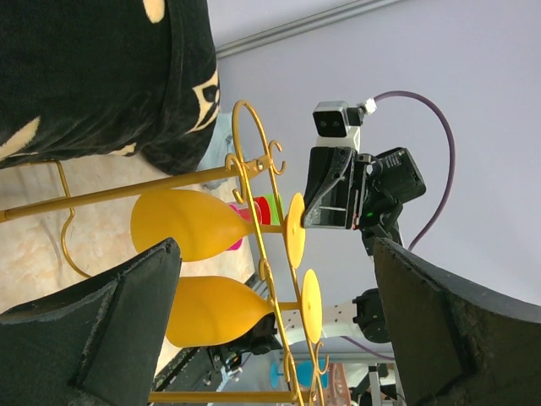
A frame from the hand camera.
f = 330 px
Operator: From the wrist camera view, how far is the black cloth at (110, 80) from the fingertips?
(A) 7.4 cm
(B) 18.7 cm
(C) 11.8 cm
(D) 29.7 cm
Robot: (D)
